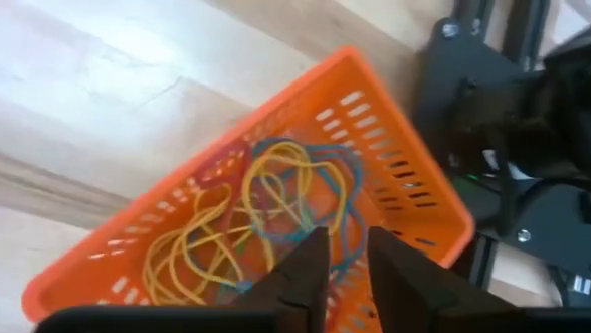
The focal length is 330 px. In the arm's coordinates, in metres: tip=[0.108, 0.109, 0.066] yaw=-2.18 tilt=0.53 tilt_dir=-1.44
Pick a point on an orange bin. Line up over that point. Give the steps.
Orange bin: pixel (397, 151)
Going straight down, the gripper lands at: (280, 215)
Error right in the picture ≈ 0.050 m
Error up in the picture ≈ 0.034 m
Picture right, in the arm's axes = (cos(yaw), sin(yaw)) = (cos(-2.18), sin(-2.18)) = (-0.572, -0.820)
Picture up, in the arm's axes = (-sin(yaw), cos(yaw)) = (0.820, -0.572)
Move = error right · picture right + error up · picture up = 0.050 · (-0.572, -0.820) + 0.034 · (0.820, -0.572) = (-0.001, -0.060) m
New position = tip + move = (0.108, 0.109) + (-0.001, -0.060) = (0.107, 0.049) m
Distance to move = √((-0.001)² + (-0.060)²) = 0.060 m
Lined up already (within 0.02 m)? 0.060 ≥ 0.02, so no
